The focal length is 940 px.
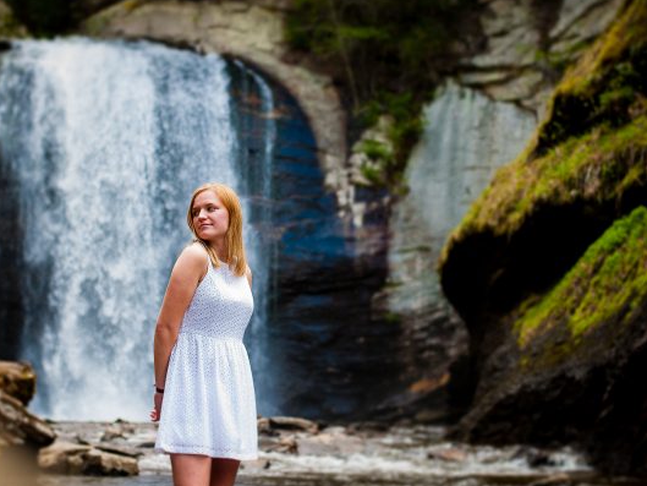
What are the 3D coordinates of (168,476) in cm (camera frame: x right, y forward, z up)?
(-104, 630, -156)

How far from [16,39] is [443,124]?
399 inches

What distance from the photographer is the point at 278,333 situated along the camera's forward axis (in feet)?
62.9

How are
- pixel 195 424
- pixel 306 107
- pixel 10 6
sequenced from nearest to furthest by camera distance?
pixel 195 424 → pixel 306 107 → pixel 10 6

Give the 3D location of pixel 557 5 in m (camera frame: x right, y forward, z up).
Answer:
(5.29, 21.28, 5.37)

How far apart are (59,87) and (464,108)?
8845 mm

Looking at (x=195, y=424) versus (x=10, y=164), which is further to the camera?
(x=10, y=164)

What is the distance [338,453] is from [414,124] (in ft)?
41.2

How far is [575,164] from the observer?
38.2ft

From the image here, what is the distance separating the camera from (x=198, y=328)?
334 cm

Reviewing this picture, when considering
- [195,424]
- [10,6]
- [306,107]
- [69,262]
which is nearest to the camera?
[195,424]

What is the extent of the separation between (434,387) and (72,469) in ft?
39.4

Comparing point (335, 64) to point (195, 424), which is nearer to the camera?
point (195, 424)

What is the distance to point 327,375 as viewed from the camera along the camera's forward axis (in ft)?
60.6

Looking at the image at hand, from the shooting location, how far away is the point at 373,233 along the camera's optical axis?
2024 cm

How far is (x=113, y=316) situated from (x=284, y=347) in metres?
3.43

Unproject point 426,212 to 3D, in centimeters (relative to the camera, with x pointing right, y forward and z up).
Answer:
(222, 2034, 66)

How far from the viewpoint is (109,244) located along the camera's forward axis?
18828 millimetres

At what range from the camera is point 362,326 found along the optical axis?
62.9 feet

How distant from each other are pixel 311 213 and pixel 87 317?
5281mm

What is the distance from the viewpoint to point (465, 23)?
22110mm

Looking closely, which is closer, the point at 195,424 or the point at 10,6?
the point at 195,424

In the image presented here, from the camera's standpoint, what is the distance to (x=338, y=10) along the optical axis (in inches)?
911
